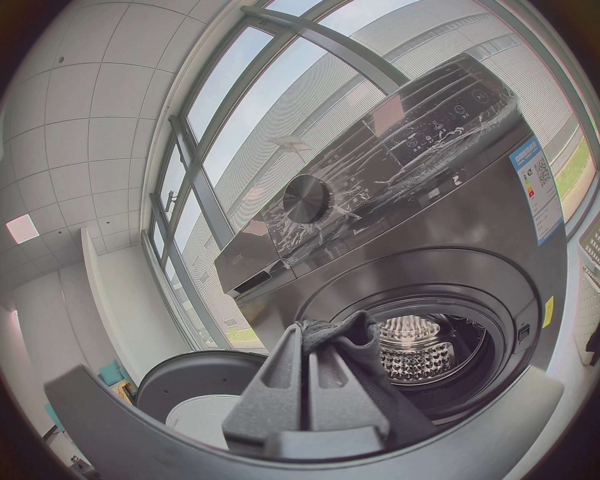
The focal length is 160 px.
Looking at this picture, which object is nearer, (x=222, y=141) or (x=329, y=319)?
(x=329, y=319)

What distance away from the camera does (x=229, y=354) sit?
24.9cm

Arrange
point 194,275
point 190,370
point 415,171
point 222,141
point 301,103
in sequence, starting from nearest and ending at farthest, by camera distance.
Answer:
point 415,171, point 190,370, point 301,103, point 222,141, point 194,275

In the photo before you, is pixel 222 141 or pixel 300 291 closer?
pixel 300 291

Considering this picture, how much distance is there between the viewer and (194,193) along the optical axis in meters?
1.261

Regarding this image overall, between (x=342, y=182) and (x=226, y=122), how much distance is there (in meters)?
1.510

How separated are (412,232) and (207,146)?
1716 mm

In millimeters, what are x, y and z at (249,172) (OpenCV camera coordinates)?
(-373, -486, 1101)

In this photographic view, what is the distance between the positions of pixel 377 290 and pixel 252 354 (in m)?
0.257

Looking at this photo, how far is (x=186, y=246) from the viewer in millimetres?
1973

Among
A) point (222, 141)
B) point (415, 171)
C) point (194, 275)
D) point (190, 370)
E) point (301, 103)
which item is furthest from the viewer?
point (194, 275)

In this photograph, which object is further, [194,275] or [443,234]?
[194,275]

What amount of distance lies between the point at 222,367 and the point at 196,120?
2098mm

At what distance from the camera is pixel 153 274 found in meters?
2.654

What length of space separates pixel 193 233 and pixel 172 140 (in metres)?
1.294

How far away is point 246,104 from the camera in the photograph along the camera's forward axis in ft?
3.267

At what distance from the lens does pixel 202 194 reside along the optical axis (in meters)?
1.256

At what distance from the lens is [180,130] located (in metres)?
1.363

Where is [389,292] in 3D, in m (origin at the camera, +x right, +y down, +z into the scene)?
(0.112, 0.067, 0.186)

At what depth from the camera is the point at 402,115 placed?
0.414ft

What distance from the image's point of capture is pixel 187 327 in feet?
8.030

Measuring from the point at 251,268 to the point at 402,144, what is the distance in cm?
27.5

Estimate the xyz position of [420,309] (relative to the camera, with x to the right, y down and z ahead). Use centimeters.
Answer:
(14.9, 8.7, 16.4)
